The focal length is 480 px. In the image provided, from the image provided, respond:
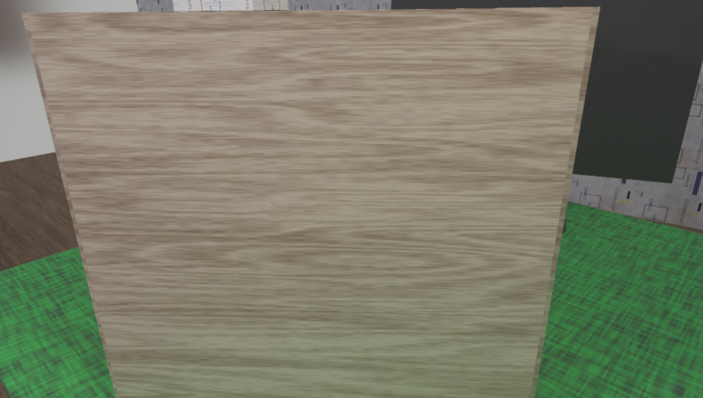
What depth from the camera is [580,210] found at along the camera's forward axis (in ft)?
3.596

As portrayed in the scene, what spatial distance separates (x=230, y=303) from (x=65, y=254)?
0.599m

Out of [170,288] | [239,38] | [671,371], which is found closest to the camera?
[239,38]

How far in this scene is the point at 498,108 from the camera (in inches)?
16.06

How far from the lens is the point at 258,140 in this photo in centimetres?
43.2

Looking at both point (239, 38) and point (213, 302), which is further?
point (213, 302)

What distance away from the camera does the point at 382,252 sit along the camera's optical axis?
465mm

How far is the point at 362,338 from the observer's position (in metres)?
0.504

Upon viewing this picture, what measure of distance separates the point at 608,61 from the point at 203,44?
2.639 feet

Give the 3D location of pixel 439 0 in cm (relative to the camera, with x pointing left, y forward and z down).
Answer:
(-18.0, 97.4, -40.4)

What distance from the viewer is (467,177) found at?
432 millimetres

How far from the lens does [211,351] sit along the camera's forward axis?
1.716ft

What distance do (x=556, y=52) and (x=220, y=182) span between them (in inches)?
12.30

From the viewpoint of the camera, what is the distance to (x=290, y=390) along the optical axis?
0.536 m

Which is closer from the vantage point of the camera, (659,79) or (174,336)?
(174,336)

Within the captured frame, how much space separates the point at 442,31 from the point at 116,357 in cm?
48.2

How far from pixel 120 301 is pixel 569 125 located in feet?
1.552

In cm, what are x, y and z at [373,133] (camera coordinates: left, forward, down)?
(-1.9, 42.3, -5.7)

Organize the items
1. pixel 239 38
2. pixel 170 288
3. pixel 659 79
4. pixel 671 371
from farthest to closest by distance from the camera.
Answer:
1. pixel 659 79
2. pixel 671 371
3. pixel 170 288
4. pixel 239 38

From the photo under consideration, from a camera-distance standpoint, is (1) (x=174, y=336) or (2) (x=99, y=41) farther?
(1) (x=174, y=336)

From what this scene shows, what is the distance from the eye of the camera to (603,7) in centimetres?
88.1

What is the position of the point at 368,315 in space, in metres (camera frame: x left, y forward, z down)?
(-0.018, 0.493, 0.120)

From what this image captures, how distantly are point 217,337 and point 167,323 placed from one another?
55 mm
